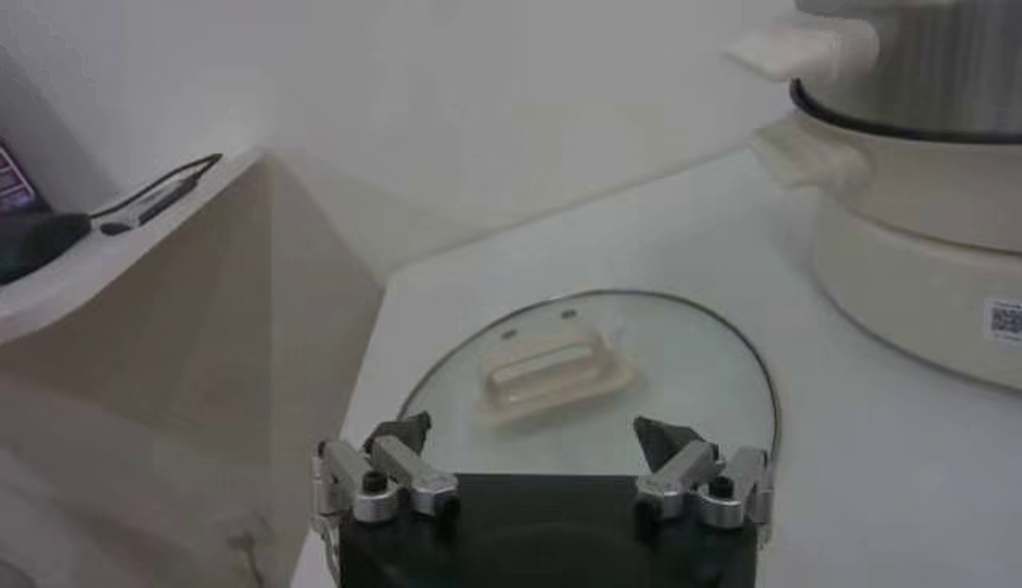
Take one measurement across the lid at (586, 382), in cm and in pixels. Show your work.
Real size ≈ 28.2 cm
Opposite edges: (420, 382), (770, 382)
Apparent size = 770 − 420 = 350 px
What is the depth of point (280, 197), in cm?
65.3
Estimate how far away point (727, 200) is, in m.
0.54
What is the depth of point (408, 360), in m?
0.52
